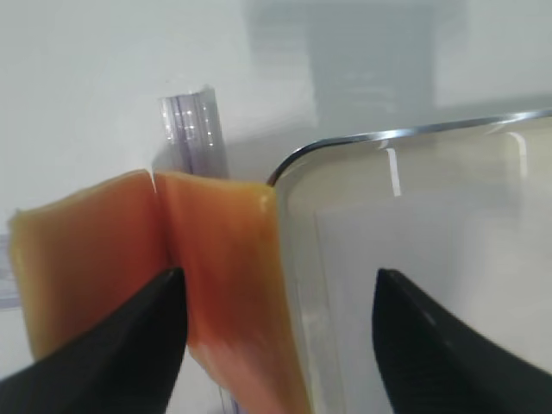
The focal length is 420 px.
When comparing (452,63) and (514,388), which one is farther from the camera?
(452,63)

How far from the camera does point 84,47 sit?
0.170 m

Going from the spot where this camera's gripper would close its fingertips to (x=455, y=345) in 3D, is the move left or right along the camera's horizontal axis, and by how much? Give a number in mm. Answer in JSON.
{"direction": "right", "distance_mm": 32}

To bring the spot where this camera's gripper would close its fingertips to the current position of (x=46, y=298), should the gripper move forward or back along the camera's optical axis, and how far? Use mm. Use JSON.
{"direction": "back", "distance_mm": 26}

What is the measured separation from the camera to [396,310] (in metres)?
0.099

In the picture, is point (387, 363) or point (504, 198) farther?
point (504, 198)

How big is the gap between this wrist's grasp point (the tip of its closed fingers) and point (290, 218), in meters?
0.067

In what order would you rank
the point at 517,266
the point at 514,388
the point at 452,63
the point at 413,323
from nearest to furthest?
the point at 514,388 → the point at 413,323 → the point at 452,63 → the point at 517,266

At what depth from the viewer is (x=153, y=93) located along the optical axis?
174 millimetres

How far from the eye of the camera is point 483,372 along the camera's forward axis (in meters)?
0.069

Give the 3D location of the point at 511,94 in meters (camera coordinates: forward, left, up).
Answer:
(0.171, -0.094, 0.038)

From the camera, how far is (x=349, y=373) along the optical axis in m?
0.205

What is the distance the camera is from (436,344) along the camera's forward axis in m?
0.079

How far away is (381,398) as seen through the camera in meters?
0.208

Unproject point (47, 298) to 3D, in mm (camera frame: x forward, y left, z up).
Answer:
(96, 52, -25)

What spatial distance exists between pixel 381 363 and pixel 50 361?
0.078m

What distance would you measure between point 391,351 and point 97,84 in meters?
0.148

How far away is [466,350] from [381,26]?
0.128m

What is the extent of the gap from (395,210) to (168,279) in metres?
0.112

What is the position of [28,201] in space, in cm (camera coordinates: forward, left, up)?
(18.6, 10.8, -0.6)

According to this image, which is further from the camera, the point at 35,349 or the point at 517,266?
the point at 517,266

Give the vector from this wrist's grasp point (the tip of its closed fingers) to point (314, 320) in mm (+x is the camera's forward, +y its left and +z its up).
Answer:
(78, -16, -34)

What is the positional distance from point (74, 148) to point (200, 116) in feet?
0.183

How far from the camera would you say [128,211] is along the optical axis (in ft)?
0.476

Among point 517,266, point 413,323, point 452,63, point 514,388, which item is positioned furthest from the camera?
point 517,266

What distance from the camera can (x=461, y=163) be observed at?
0.589ft

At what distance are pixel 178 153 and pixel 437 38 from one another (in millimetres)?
114
